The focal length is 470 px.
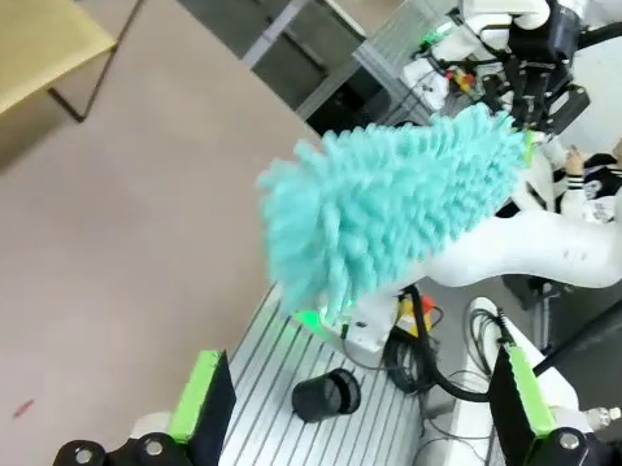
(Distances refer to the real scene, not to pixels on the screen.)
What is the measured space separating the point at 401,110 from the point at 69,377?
1646mm

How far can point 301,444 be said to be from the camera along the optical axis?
0.788 meters

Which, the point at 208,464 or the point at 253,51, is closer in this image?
the point at 208,464

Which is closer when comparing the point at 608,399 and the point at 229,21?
the point at 608,399

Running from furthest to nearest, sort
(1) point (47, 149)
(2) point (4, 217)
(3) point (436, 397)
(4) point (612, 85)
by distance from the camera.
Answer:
(4) point (612, 85) > (3) point (436, 397) > (1) point (47, 149) > (2) point (4, 217)

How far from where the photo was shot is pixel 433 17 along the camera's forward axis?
2.552 metres

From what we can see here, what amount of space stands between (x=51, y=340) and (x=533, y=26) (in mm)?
635

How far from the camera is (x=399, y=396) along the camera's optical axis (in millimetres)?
978

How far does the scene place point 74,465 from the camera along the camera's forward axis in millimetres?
81

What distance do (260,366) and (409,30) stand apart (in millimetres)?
1921

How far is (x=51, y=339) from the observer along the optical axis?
484mm

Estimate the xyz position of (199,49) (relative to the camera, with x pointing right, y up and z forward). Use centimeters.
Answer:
(-22.4, 36.0, 86.5)

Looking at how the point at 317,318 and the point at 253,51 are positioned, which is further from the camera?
the point at 253,51

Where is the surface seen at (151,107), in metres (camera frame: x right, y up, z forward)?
(-0.266, 0.207, 0.732)

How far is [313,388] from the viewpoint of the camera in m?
0.796

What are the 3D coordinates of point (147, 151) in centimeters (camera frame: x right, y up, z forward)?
(-25.4, 12.5, 69.1)

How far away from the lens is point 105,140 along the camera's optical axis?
0.650 m

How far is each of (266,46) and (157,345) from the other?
5.975 feet

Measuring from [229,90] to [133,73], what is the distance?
19.8cm

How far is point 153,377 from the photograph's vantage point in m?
0.546

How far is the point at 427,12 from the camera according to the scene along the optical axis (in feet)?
8.283

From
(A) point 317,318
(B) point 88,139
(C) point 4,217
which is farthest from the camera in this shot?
(A) point 317,318

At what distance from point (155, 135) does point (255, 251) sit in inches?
9.64
